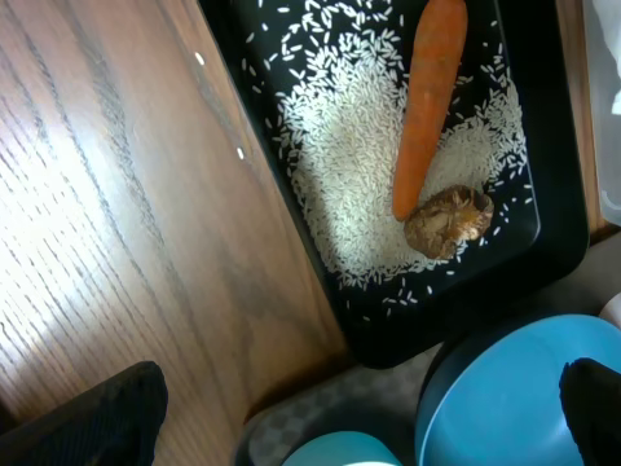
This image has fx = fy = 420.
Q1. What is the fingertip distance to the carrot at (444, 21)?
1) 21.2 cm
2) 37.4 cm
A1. 1)

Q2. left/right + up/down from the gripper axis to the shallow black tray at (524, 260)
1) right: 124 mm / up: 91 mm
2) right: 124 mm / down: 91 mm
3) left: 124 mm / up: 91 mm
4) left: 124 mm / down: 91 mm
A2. 2)

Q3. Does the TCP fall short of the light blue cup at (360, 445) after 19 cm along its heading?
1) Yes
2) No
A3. 2)

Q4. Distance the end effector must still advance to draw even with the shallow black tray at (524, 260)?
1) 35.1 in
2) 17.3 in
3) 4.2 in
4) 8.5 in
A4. 4)

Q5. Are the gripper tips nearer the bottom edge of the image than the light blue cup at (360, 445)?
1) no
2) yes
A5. 1)

